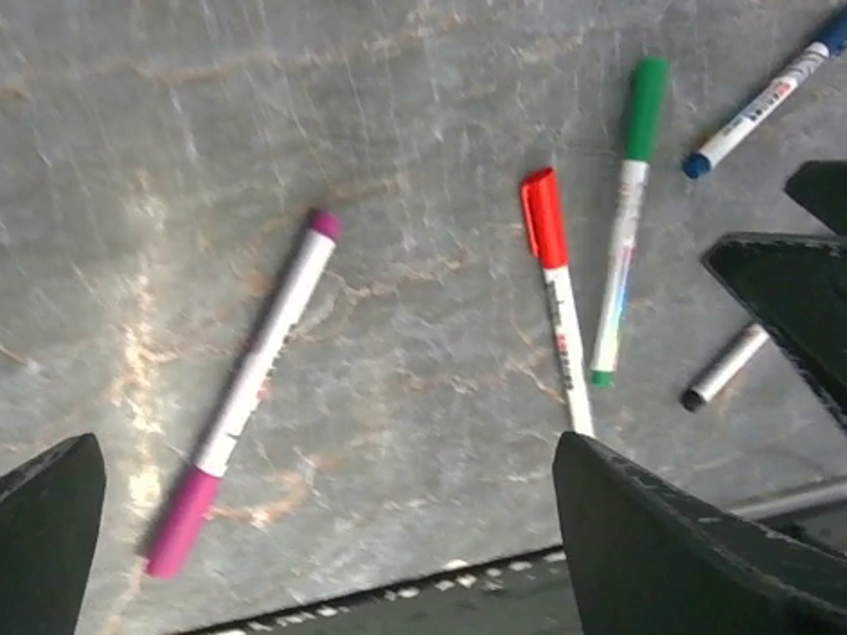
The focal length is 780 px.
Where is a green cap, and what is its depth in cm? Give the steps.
Position in the image: (653, 69)
Edge pixels: (637, 158), (654, 57)
Size in the image = √((654 - 637)² + (158 - 57)²) = 102 px
Real size ≈ 4.3 cm
Distance from the camera = focal length × real size / size in the image = 780 × 4.3 / 102 = 32.9 cm
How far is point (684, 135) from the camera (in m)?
0.36
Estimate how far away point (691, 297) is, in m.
0.39
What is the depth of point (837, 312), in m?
0.22
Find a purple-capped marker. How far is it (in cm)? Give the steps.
Position in the image: (319, 241)
Edge pixels: (156, 576), (330, 212)
Size in the image = √((330 - 156)² + (576 - 212)²) = 403 px
Real size ≈ 14.2 cm
Distance from the camera = focal length × real size / size in the image = 780 × 14.2 / 403 = 27.5 cm
